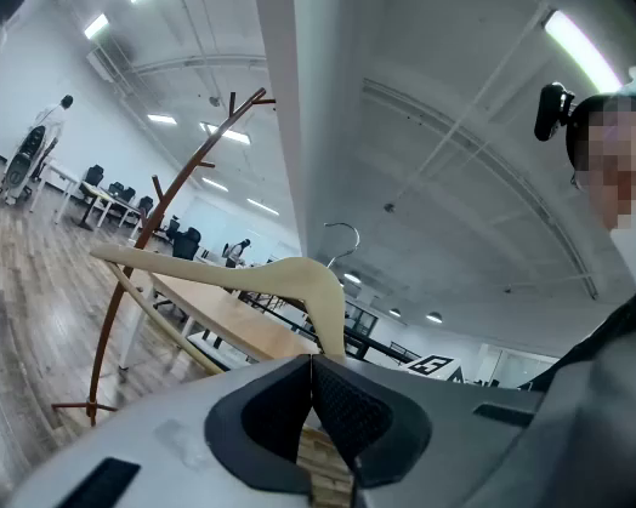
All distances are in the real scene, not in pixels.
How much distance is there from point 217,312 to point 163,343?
3.407 ft

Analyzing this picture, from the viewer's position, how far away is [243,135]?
98.62 inches

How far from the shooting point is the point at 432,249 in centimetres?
348.5

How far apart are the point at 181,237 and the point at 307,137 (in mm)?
1888

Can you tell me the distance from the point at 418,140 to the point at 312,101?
149.9 centimetres

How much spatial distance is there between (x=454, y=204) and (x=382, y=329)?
381.6 cm

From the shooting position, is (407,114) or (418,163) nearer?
(407,114)

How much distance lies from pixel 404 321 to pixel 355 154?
463.5 centimetres

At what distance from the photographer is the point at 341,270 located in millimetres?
5275

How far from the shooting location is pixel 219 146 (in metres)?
3.980

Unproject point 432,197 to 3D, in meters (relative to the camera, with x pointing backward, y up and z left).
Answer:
(-2.530, 0.883, -1.749)

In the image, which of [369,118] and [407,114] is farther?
[369,118]

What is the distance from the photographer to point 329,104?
1.388m

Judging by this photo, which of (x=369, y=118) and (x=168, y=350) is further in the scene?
(x=369, y=118)

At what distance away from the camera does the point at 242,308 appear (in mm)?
1283

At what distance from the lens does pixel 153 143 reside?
3907 millimetres

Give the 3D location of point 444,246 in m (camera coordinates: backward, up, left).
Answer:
(-3.237, 0.168, -2.483)

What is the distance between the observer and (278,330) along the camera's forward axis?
1.264 meters

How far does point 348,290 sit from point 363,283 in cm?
46.8

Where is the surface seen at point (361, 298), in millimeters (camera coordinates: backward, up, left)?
(-5068, -1271, -1236)

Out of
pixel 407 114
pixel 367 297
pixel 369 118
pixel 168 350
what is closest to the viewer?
pixel 168 350

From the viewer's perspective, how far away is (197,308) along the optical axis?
821mm

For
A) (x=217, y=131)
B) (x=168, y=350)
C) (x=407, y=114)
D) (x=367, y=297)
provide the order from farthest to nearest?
1. (x=367, y=297)
2. (x=407, y=114)
3. (x=168, y=350)
4. (x=217, y=131)
